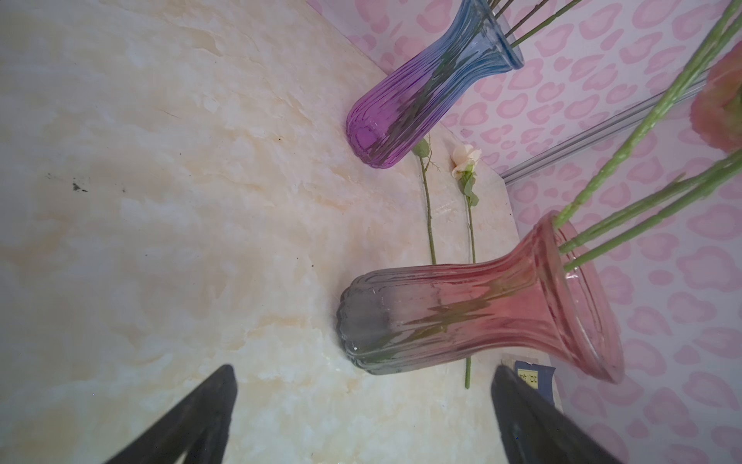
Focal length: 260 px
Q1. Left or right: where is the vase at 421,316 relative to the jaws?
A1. Right

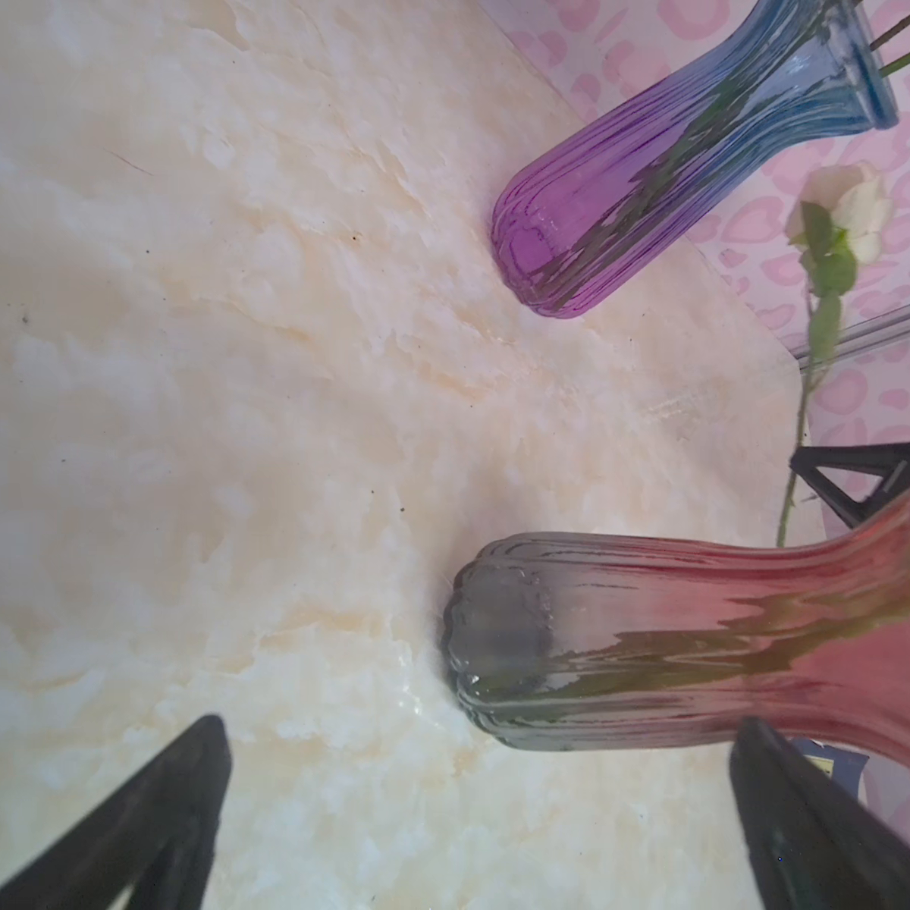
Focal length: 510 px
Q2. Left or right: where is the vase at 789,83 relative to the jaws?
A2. Right

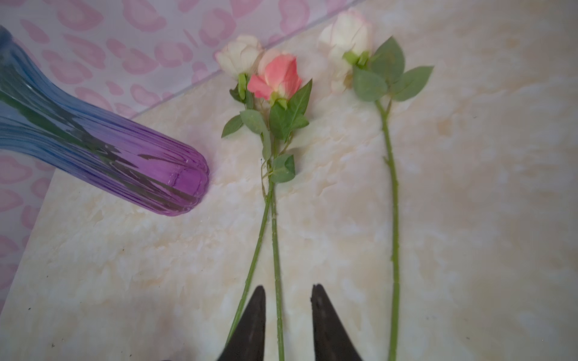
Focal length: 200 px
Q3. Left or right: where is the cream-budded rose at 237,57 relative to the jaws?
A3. Left

